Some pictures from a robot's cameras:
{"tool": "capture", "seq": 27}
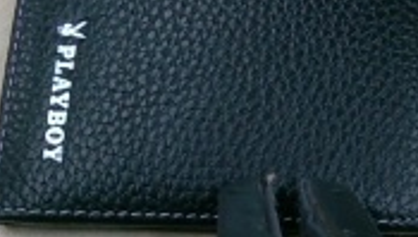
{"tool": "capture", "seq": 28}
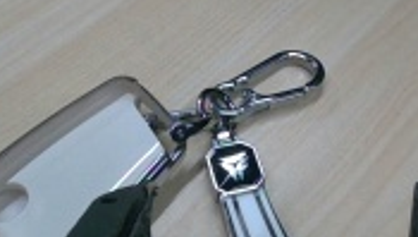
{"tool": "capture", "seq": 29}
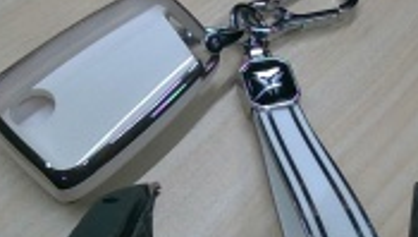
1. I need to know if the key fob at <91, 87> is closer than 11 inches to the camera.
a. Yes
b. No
a. Yes
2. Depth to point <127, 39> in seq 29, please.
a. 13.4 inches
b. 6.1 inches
b. 6.1 inches
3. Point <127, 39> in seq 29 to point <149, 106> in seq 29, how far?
0.9 inches.
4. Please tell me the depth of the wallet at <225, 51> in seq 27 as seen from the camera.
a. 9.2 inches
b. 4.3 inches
b. 4.3 inches
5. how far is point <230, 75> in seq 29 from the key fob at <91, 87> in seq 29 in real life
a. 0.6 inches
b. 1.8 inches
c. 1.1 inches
b. 1.8 inches
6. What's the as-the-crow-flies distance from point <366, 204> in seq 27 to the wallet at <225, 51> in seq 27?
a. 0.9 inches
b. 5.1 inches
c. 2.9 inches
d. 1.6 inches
d. 1.6 inches
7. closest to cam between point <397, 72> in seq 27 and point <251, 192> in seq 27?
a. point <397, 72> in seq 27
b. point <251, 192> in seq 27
b. point <251, 192> in seq 27
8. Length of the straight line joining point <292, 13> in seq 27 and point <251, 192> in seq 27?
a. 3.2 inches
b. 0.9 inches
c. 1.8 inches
c. 1.8 inches
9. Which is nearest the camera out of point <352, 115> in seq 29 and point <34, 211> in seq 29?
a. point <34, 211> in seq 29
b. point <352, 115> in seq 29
a. point <34, 211> in seq 29
